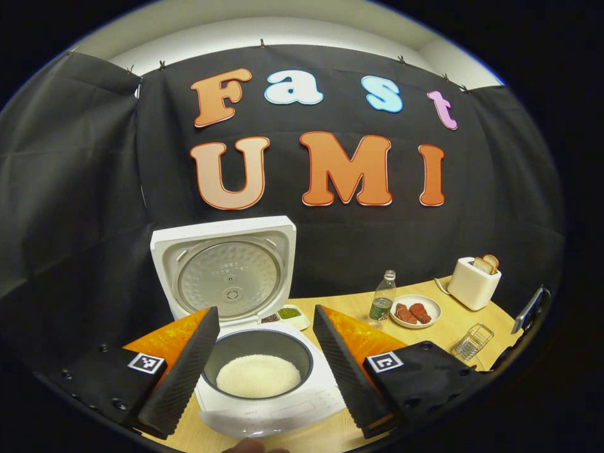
So how far away from us is the spot at pixel (156, 165) in this picture?
Answer: 72.7 centimetres.
which one is more distant the spot at pixel (236, 84) or the spot at pixel (252, 324)
Answer: The spot at pixel (236, 84) is deeper.
Between the spot at pixel (254, 245) and the spot at pixel (317, 223), how much farther out is the latter?
Answer: Estimated 47.3 centimetres.
Depth reading at the spot at pixel (216, 199)?
Answer: 77.0 centimetres from the camera.
is the spot at pixel (111, 316) closer than 91 centimetres to the camera
Answer: Yep.
